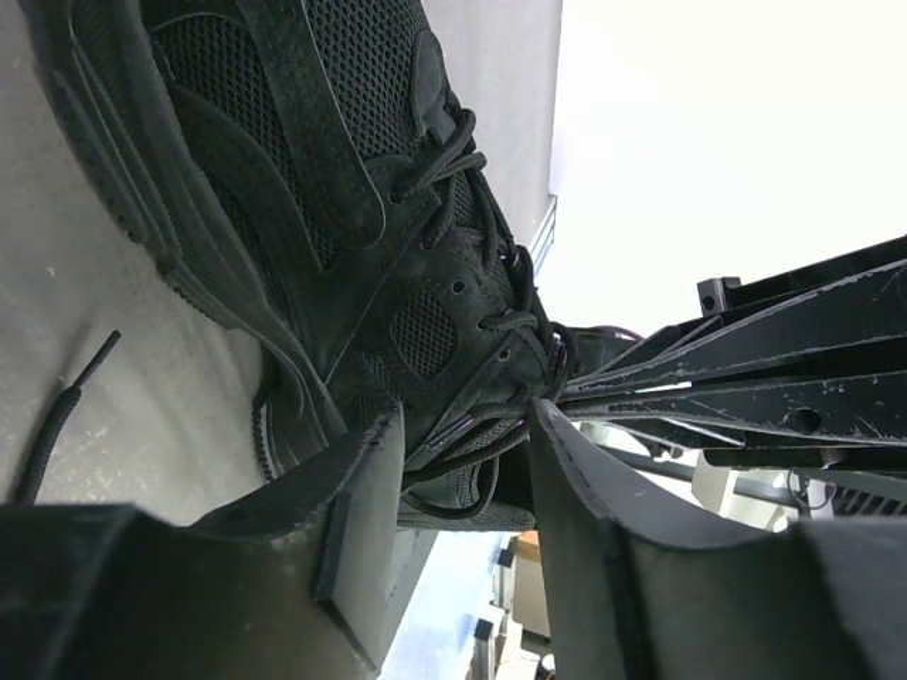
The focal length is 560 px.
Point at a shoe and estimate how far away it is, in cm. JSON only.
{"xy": [278, 145], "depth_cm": 12.6}
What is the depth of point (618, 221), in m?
0.798
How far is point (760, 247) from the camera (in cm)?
73.8
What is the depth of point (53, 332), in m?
0.136
